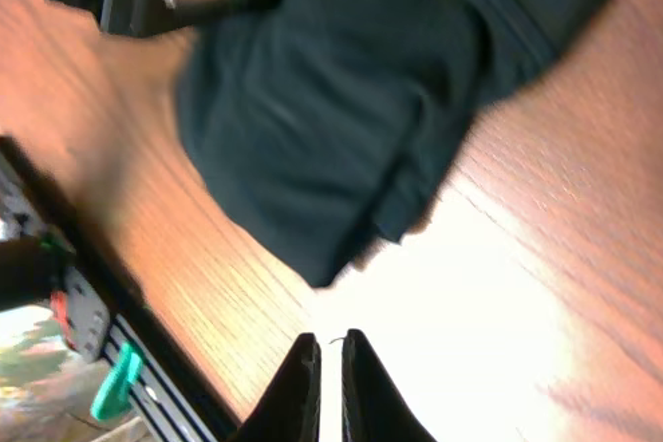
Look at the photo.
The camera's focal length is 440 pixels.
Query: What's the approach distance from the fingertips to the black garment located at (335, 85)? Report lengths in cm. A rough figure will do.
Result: 17 cm.
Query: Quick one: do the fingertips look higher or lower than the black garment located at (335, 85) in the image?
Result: Lower.
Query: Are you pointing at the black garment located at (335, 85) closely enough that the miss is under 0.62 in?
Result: No.
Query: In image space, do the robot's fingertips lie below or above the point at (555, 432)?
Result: Above.
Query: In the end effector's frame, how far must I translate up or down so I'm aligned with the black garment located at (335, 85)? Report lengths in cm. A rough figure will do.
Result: Up by 3 cm.
